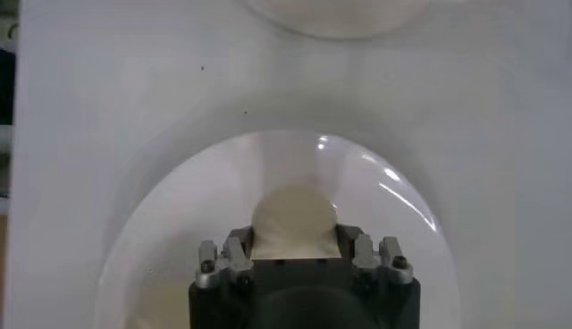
In camera coordinates, the surface at (387, 68) has a depth of 0.312 metres.
Of the surface at (206, 283) and the surface at (104, 161), the camera is farther from the surface at (104, 161).
The depth of the surface at (378, 82) is 0.309 metres.
Looking through the camera, the surface at (312, 221) is about 0.228 metres away.
The surface at (413, 159) appears at a camera distance of 0.306 metres.
